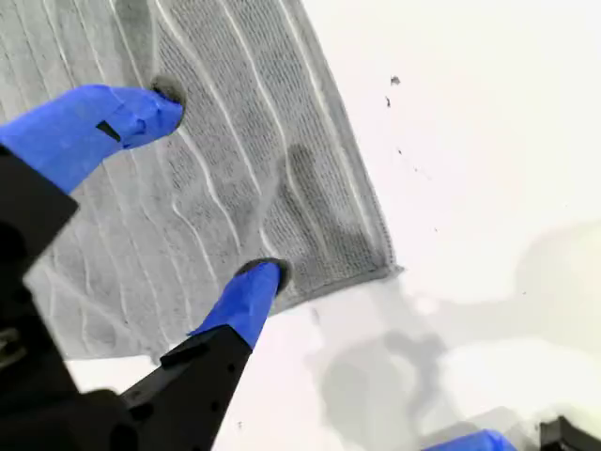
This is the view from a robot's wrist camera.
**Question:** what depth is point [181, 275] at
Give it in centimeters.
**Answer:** 23.8 centimeters

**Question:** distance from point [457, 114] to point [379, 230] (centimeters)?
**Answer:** 5.5 centimeters

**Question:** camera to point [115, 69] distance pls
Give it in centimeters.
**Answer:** 23.4 centimeters

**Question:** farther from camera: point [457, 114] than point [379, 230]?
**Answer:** no

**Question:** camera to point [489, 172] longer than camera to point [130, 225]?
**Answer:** no

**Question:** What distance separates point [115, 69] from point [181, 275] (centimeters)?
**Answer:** 11.9 centimeters

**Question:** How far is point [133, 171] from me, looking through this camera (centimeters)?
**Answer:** 23.9 centimeters

